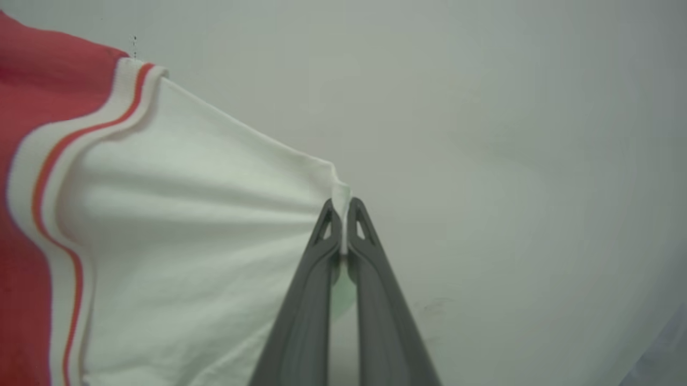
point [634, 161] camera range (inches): 18
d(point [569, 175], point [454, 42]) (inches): 13
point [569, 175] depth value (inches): 19
